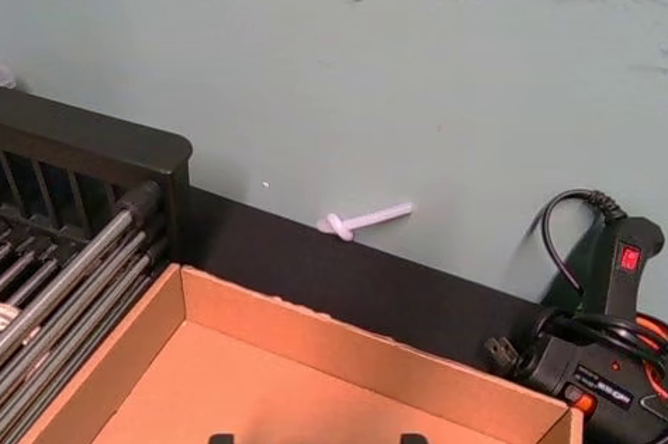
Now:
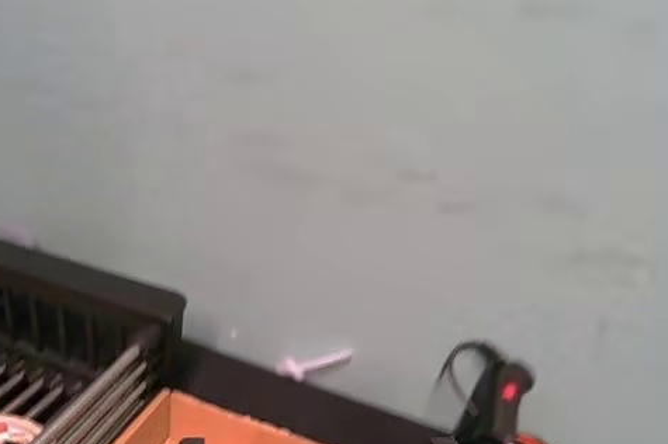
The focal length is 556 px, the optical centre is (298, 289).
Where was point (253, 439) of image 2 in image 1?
[286, 323]
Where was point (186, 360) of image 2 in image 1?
[202, 220]
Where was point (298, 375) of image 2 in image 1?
[345, 235]
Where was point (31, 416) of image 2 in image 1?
[17, 299]
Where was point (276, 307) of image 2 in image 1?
[314, 150]
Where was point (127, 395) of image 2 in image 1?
[127, 269]
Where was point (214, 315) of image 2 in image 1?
[238, 163]
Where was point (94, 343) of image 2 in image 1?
[86, 205]
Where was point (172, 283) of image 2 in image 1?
[184, 124]
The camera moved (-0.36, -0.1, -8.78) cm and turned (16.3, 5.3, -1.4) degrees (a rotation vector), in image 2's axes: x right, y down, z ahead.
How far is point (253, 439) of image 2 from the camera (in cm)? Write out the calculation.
In image 1: (286, 323)
Lens distortion: small
Corrected for the turn = (286, 323) rotated by (-16.3, -5.3, 1.4) degrees = (229, 489)
Disparity in y = 489 - 439 = 50 px
Pixels from centre = 489 - 289 = 200 px
Depth = (focal length × move down - pixels from centre × move ahead) / disparity = (556 × (-0.1) - 200 × (-8.78)) / 50 = (-55.6 - (-1756)) / 50 = 1700.4 / 50 = 34.0 cm
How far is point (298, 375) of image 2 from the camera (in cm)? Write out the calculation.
In image 1: (345, 235)
Lens distortion: small
Corrected for the turn = (345, 235) rotated by (-16.3, -5.3, 1.4) degrees = (293, 395)
Disparity in y = 395 - 375 = 20 px
Pixels from centre = 395 - 289 = 106 px
Depth = (focal length × move down - pixels from centre × move ahead) / disparity = (556 × (-0.1) - 106 × (-8.78)) / 20 = (-55.6 - (-930.68)) / 20 = 875.08 / 20 = 43.8 cm
